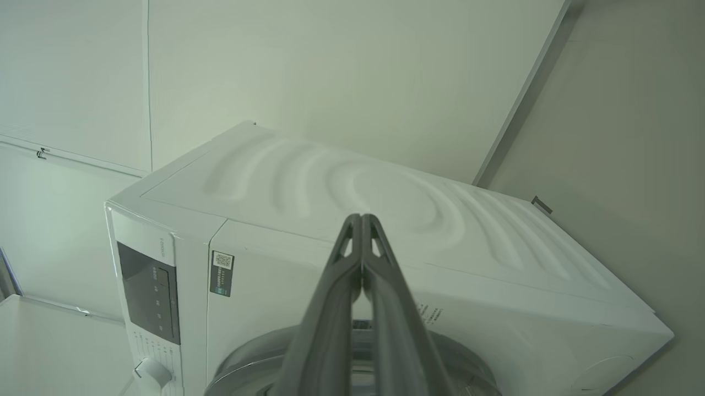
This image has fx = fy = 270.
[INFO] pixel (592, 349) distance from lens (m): 0.357
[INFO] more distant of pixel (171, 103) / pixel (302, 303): pixel (171, 103)
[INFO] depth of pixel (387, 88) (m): 0.786
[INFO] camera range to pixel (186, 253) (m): 0.290
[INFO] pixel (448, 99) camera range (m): 0.800
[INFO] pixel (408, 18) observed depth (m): 0.702
